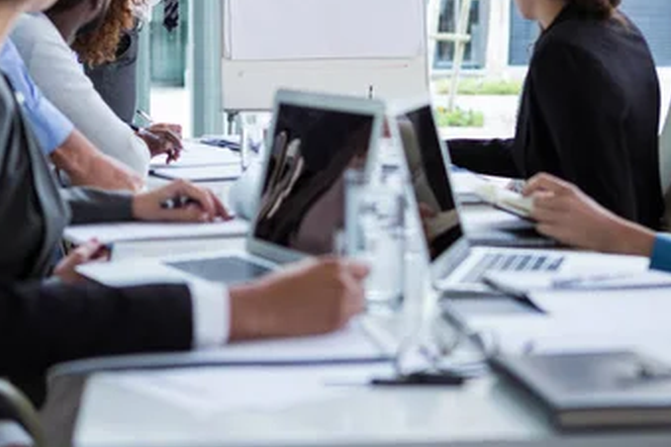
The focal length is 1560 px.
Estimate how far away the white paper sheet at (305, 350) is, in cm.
175.6
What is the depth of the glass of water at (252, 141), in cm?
366.6
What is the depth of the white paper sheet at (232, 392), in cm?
163.0
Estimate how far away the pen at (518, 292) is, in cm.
214.0
